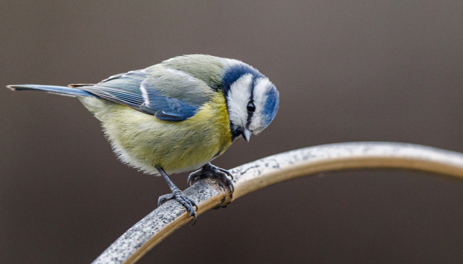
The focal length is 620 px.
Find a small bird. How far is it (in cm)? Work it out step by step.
Pixel: (179, 114)
Edges: (9, 87), (275, 113)
Span in the image = sqrt((275 - 9)^2 + (113 - 87)^2) = 267 px
Actual span ≈ 10.6 cm
Distance from the camera = focal length * actual span / span in the image = 620 * 10.6 / 267 = 24.6 cm
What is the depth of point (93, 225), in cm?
31.7
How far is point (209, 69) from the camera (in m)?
0.251
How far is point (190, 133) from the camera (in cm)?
23.8
